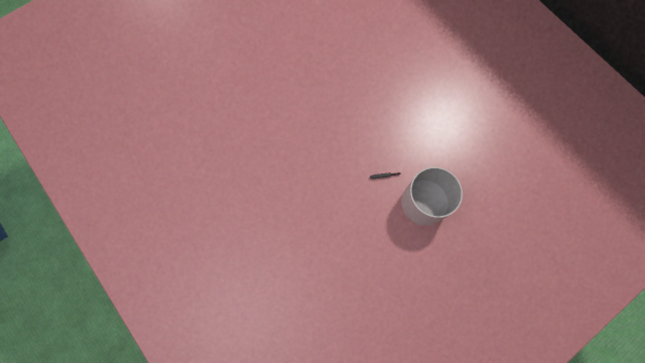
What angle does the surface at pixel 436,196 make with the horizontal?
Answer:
0 degrees
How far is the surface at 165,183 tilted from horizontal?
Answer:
0 degrees
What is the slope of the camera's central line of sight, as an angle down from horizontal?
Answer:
74 degrees
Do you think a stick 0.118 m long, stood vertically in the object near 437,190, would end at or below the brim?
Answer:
No
